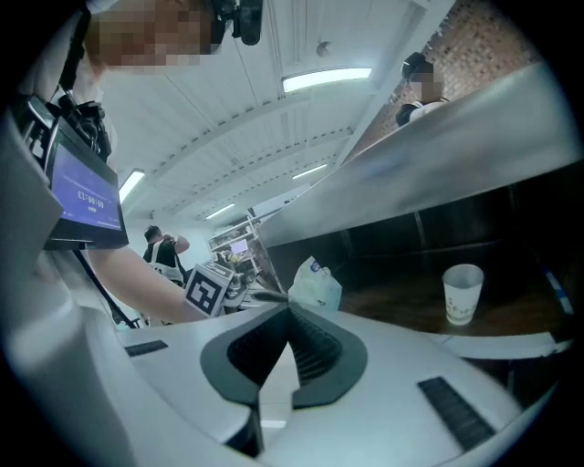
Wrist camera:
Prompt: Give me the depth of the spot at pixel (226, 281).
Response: 19 cm

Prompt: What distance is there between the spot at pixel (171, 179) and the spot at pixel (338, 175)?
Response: 323 cm

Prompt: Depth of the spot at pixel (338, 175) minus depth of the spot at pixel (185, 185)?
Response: -238 cm

